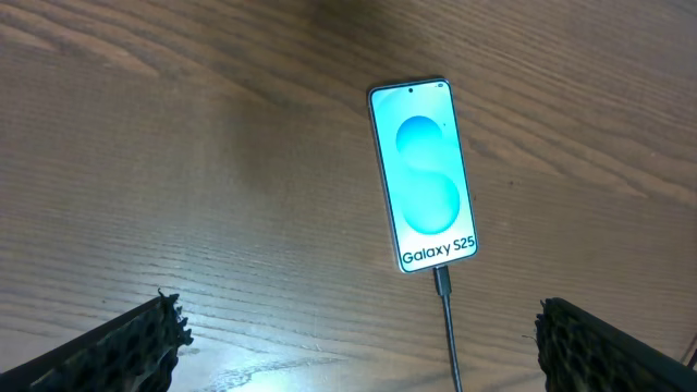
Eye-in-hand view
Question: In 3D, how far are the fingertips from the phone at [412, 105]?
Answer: 21 centimeters.

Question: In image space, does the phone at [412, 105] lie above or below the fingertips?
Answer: Above.

